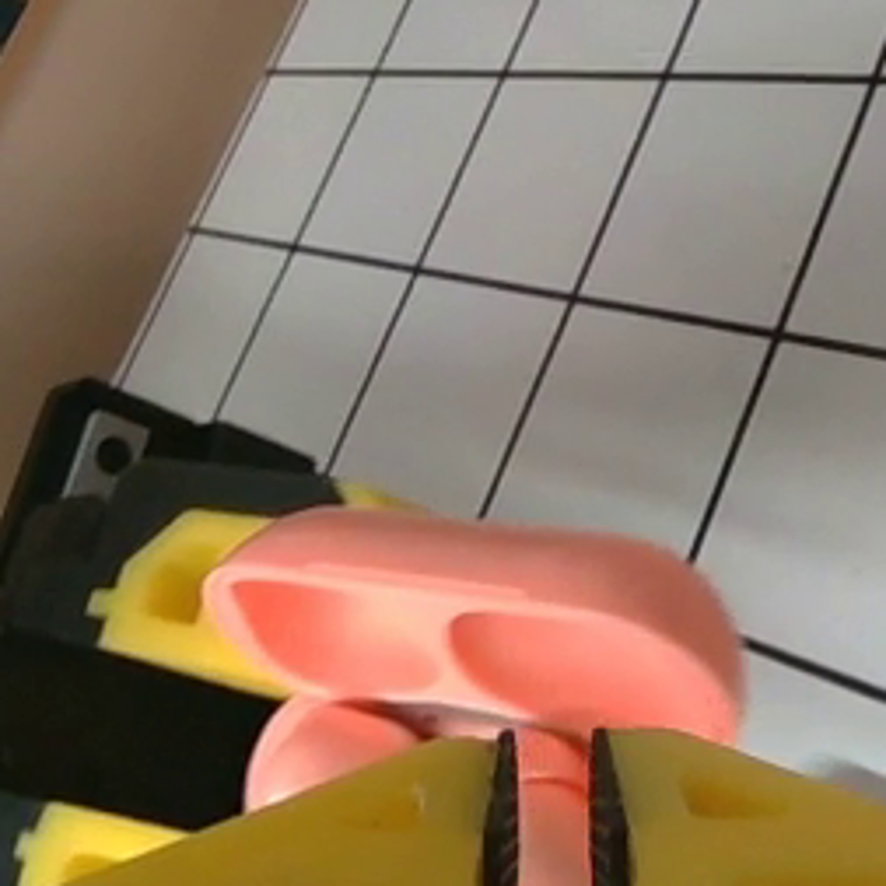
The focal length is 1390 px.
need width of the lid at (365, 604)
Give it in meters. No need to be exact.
0.02 m
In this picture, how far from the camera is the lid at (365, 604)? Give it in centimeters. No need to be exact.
14 cm
